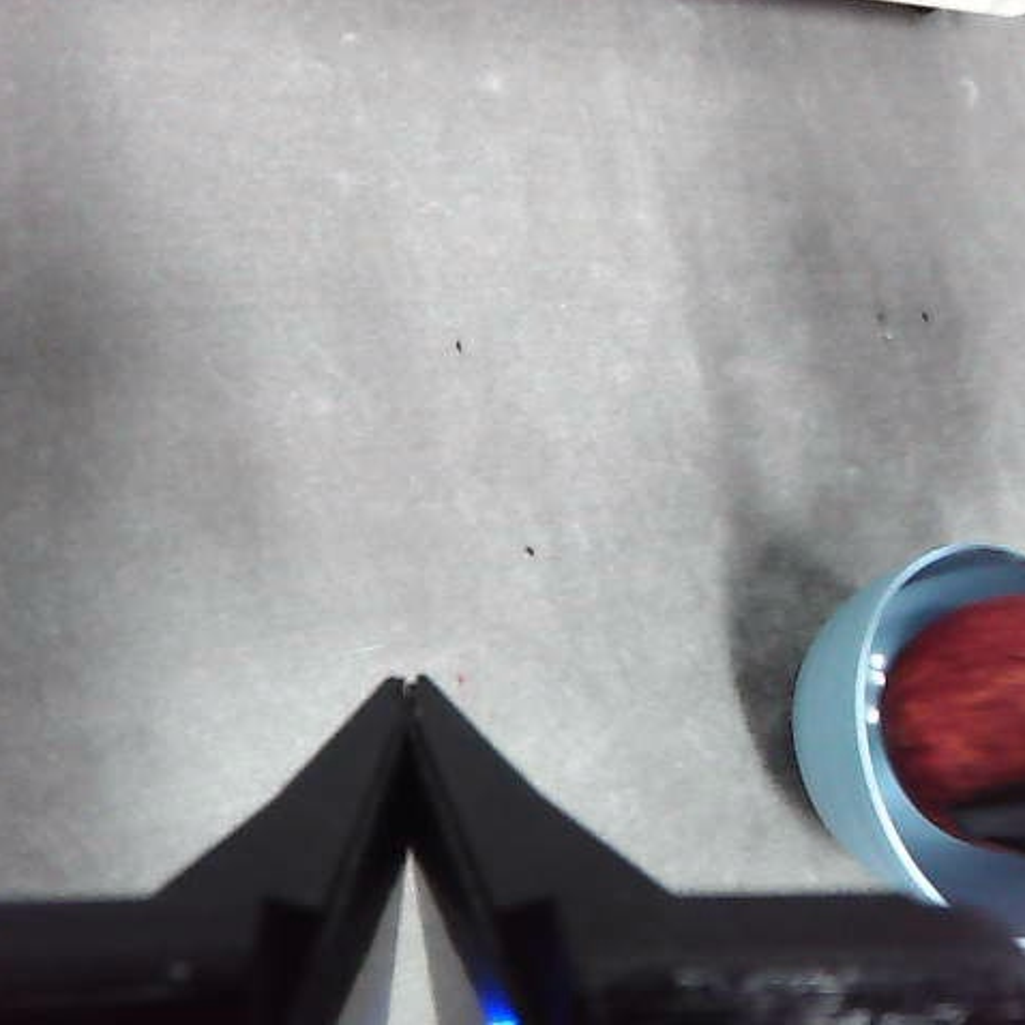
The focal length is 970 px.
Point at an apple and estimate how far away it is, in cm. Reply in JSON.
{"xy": [978, 697], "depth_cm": 27.9}
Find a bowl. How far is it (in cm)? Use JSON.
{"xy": [858, 798], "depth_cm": 28.2}
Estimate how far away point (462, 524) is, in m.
0.31
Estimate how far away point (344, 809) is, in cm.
9.3
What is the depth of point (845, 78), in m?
0.42
